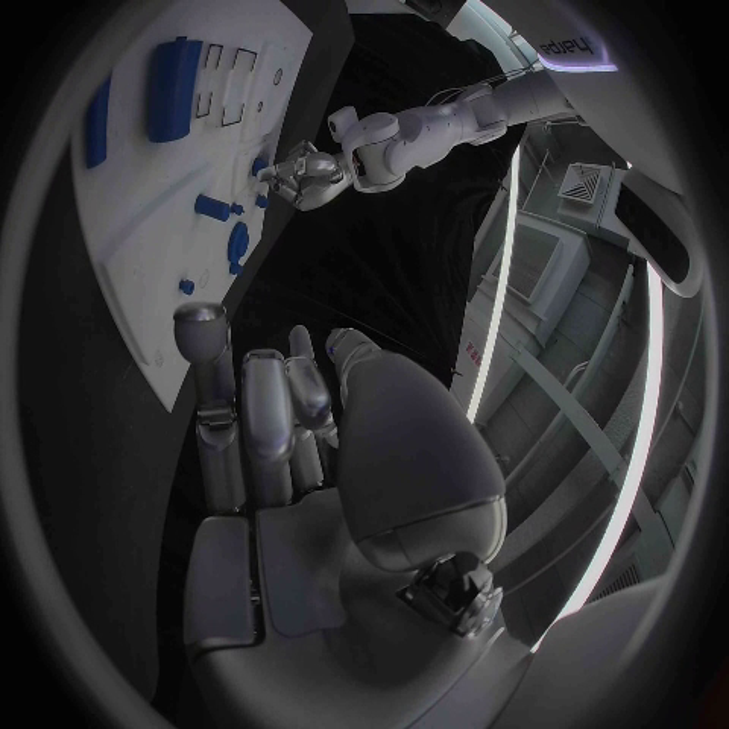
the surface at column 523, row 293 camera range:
1914 mm
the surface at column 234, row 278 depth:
297 mm
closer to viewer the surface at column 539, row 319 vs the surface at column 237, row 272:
The surface at column 237, row 272
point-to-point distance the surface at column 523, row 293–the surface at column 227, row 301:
2771 mm
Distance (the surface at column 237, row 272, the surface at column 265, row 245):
216 mm
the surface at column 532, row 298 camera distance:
1817 mm
